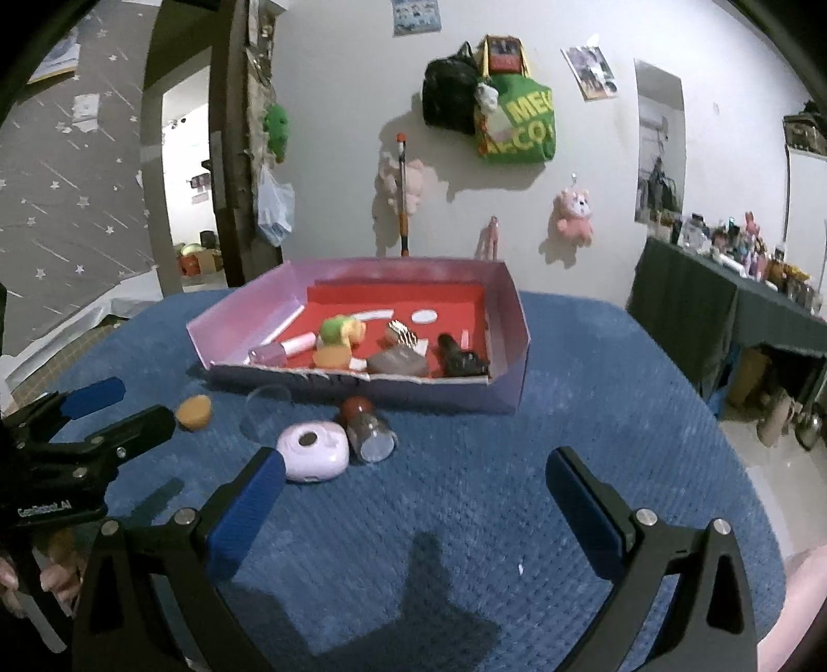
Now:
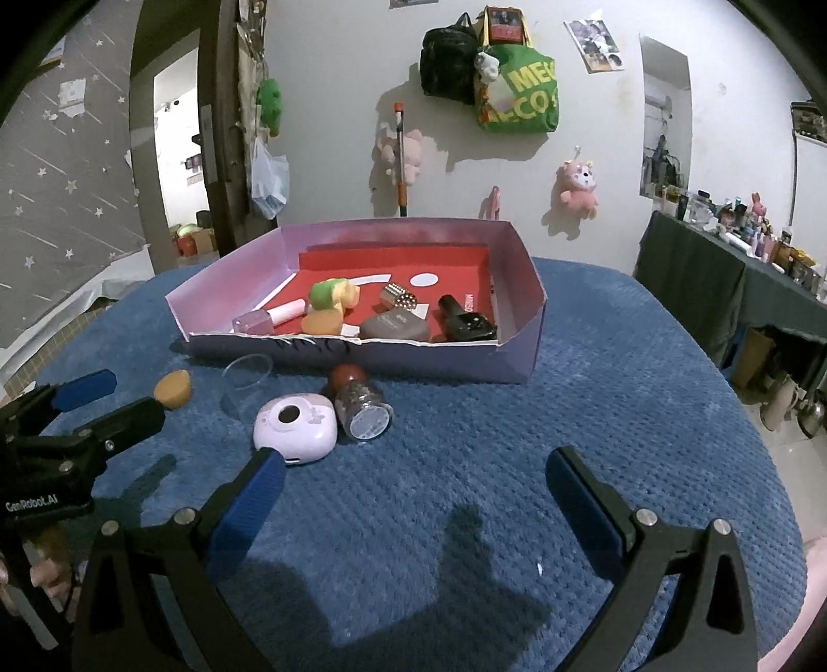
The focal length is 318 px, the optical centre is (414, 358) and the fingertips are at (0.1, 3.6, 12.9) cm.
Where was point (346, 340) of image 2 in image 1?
[356, 376]
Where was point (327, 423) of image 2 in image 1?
[341, 447]
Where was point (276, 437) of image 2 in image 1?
[296, 458]
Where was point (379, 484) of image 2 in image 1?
[385, 499]
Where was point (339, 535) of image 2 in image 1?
[351, 542]
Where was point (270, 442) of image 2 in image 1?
[290, 463]
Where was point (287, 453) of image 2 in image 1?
[304, 470]
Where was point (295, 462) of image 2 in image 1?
[313, 480]
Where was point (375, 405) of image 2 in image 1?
[382, 432]
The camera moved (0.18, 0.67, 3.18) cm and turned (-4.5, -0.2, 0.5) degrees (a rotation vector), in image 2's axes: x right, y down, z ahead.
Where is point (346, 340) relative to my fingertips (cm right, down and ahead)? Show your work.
In image 1: (356, 376)
Lens distortion: small
With the camera's turn undone = (356, 376) rotated by (4.5, 0.2, -0.5) degrees = (357, 352)
Shift in y = 352 - 340 = 12 px
Pixels from centre = 352 - 358 = -6 px
Depth = (focal length * move down - pixels from centre * move ahead) / shift = (318 * 0.67 - (-6) * 3.18) / 12 = (213.06 - (-19.08)) / 12 = 232.14 / 12 = 19.3 cm
Right of the camera = (x - centre x) * depth / focal length = (346 - 414) * 19.3 / 318 = -4.1 cm
Down from the camera = (y - centre y) * depth / focal length = (340 - 358) * 19.3 / 318 = -1.1 cm
From the fingertips = (right, down, depth) - fingertips = (-4.1, -1.1, 19.3) - (0.1, 3.6, 12.9) = (-4.2, -4.7, 6.4) cm
Would the fingertips close on that exact spot? no
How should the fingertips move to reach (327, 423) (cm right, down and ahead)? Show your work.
In image 1: (341, 447)
Lens distortion: small
With the camera's turn undone = (341, 447) rotated by (4.5, 0.2, -0.5) degrees = (344, 421)
Shift in x = 344 - 327 = 17 px
Pixels from centre = 344 - 414 = -70 px
Depth = (focal length * move right - pixels from centre * move ahead) / shift = (318 * 0.18 - (-70) * 3.18) / 17 = (57.24 - (-222.6)) / 17 = 279.84 / 17 = 16.5 cm
Right of the camera ≈ -4.7 cm
Down from the camera ≈ 3.5 cm
From the fingertips = (right, down, depth) - fingertips = (-4.7, 3.5, 16.5) - (0.1, 3.6, 12.9) = (-4.8, -0.1, 3.6) cm
Would the fingertips close on that exact spot? no
